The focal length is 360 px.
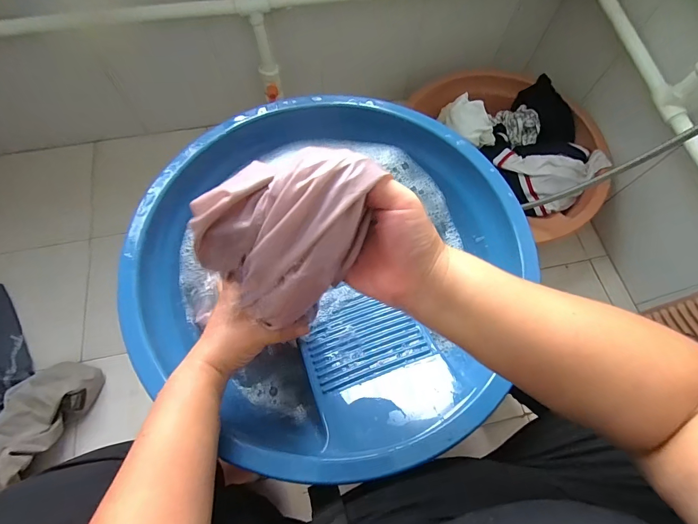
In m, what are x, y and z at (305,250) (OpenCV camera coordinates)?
(-0.029, -0.008, 0.240)

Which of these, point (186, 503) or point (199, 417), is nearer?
point (186, 503)

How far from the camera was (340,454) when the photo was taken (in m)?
0.356

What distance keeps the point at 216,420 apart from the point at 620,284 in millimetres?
961

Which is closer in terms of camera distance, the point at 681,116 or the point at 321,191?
the point at 321,191

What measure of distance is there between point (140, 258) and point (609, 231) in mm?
1024

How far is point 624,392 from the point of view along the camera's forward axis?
0.763 feet

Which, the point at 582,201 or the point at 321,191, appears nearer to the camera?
the point at 321,191

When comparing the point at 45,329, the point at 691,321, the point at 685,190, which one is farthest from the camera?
the point at 45,329

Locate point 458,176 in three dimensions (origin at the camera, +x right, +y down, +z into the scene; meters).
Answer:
(0.158, -0.123, 0.522)

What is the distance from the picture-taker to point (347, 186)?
22.9cm

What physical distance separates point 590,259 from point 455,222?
1.915 feet

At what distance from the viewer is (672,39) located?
694mm

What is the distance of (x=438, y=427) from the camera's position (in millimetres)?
366

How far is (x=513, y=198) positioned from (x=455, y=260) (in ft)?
0.898

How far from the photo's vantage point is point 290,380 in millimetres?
460

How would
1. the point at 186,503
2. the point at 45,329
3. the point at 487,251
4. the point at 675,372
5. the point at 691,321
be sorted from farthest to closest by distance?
the point at 45,329 > the point at 691,321 > the point at 487,251 > the point at 186,503 > the point at 675,372

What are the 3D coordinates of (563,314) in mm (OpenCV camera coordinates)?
(142, 35, 240)

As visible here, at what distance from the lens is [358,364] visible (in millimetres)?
425

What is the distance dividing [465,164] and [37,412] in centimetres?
88.0

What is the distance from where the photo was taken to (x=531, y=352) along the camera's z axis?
24.4 cm

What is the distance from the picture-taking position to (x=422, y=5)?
93.4 cm

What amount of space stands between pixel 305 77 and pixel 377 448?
0.941 metres
